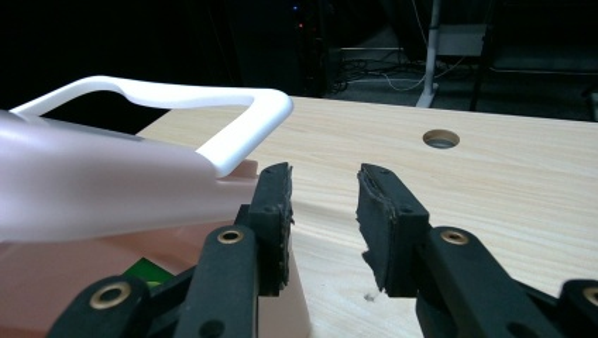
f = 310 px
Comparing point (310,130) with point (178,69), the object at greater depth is point (178,69).
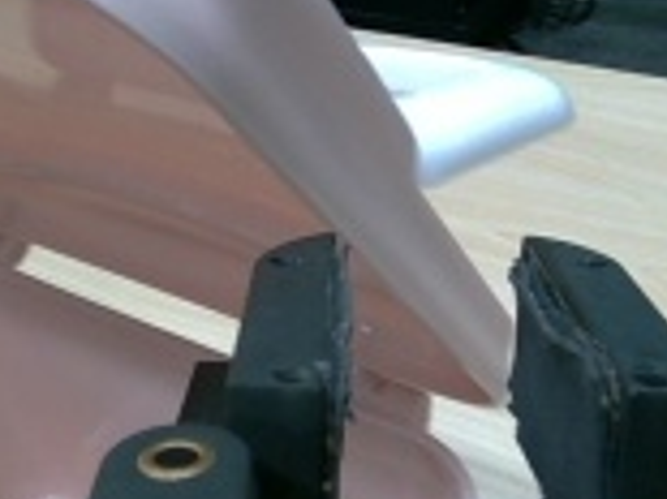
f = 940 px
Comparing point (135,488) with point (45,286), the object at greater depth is point (45,286).
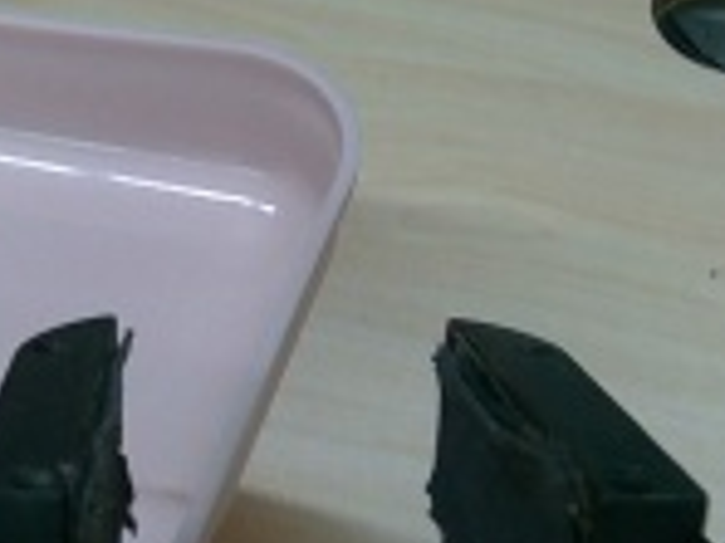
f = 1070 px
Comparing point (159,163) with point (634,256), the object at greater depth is point (634,256).
